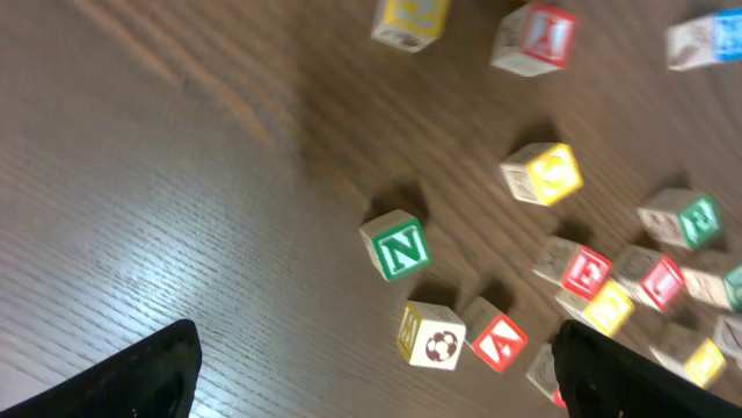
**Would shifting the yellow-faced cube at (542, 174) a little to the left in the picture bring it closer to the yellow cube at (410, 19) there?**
Yes.

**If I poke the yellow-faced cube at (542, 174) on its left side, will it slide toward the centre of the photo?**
No.

